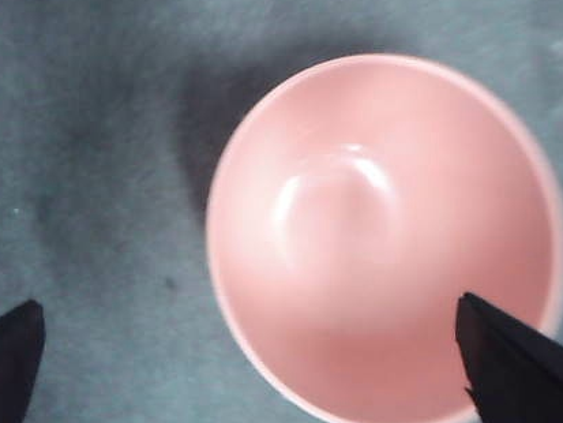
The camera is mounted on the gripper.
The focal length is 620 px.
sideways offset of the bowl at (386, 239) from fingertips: 0.054 meters right.
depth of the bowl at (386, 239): 0.253 meters.
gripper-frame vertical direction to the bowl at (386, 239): Down.
